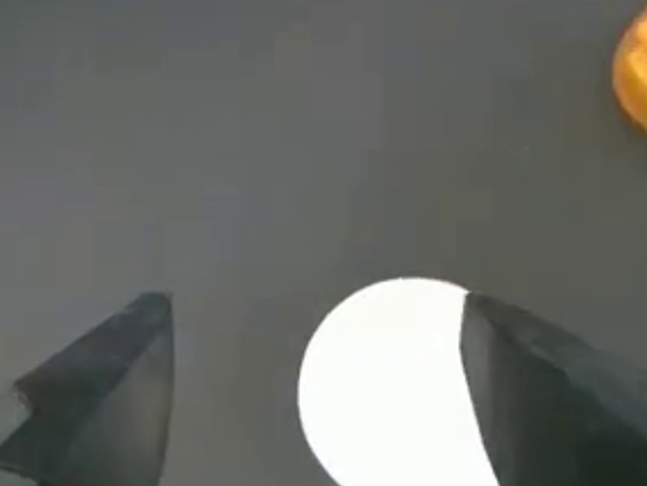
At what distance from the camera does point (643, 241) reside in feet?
0.669

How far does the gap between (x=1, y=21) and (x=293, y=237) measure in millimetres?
116

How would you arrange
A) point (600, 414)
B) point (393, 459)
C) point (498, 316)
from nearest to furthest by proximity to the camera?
point (600, 414), point (498, 316), point (393, 459)

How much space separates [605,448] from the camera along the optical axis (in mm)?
73

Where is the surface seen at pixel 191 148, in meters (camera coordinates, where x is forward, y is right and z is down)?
(0.214, -0.039, -0.028)

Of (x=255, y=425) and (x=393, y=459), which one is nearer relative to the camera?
(x=393, y=459)

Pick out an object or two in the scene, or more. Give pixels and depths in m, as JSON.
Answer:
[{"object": "white-capped orange bottle", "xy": [393, 400], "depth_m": 0.136}]

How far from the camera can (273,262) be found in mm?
210

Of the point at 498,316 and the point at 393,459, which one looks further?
the point at 393,459

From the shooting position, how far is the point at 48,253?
21.5 centimetres

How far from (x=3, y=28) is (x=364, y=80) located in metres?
0.115

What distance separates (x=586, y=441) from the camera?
3.01 inches

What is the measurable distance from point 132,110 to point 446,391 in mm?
130

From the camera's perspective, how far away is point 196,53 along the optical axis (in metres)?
0.215

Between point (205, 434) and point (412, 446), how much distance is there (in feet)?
0.294

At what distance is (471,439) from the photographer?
0.136m

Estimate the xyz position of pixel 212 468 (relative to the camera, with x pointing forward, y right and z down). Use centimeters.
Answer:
(20.7, -3.2, 6.3)

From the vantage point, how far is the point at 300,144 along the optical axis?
21.2 centimetres
